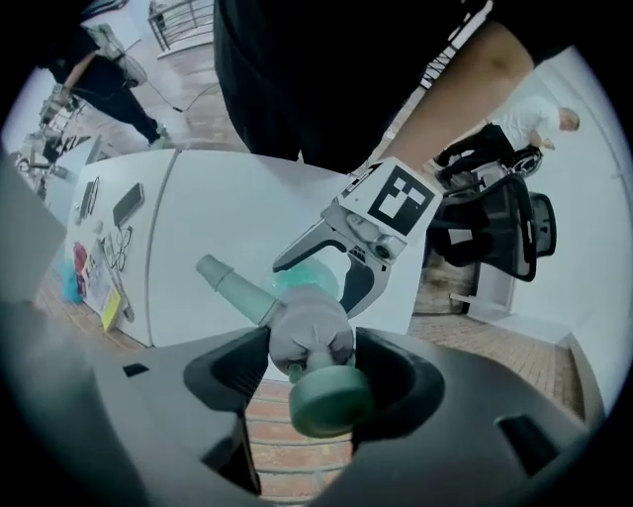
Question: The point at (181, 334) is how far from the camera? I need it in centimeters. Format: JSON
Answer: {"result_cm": 31.1}

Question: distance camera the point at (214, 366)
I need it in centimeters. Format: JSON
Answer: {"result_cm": 4.3}

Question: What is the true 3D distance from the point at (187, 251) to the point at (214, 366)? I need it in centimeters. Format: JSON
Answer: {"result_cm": 39.2}

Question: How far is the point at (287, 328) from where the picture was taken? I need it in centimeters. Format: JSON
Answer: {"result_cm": 9.0}

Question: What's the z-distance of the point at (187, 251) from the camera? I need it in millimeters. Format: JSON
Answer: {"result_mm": 314}

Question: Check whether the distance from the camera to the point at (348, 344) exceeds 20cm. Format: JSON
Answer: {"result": false}

